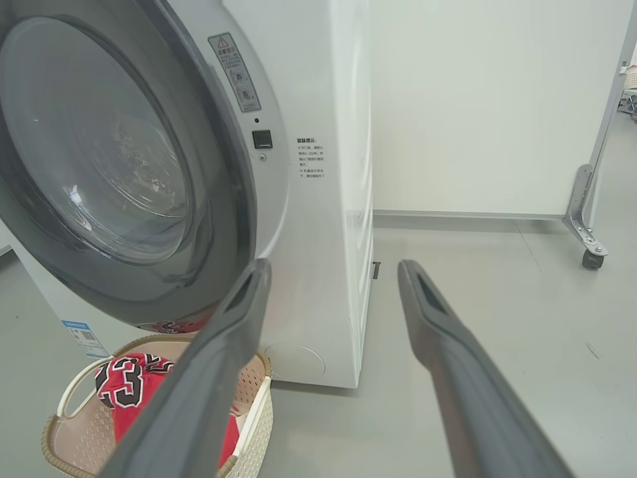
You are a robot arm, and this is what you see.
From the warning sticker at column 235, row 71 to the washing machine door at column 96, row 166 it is 0.291 m.
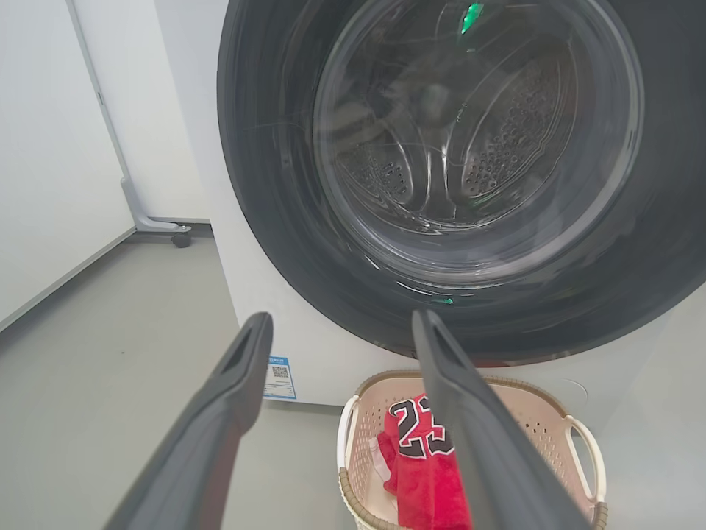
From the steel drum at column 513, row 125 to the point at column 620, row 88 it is 0.093 m.
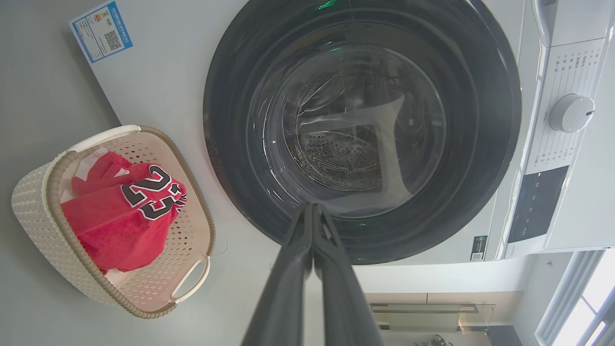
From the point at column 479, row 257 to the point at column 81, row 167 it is 0.611 m.
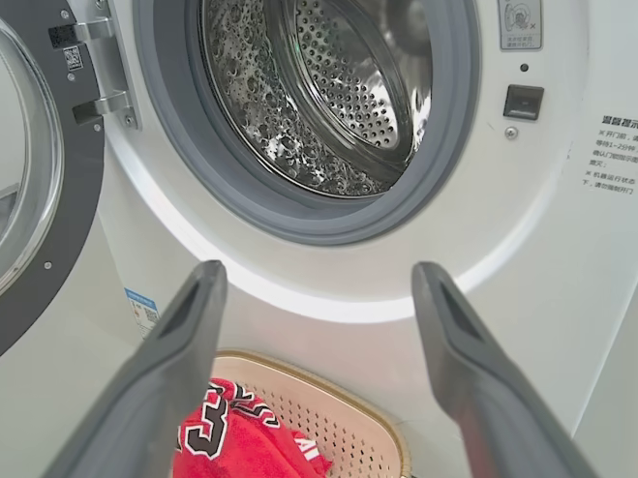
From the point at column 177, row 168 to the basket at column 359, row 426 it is 0.321 m.
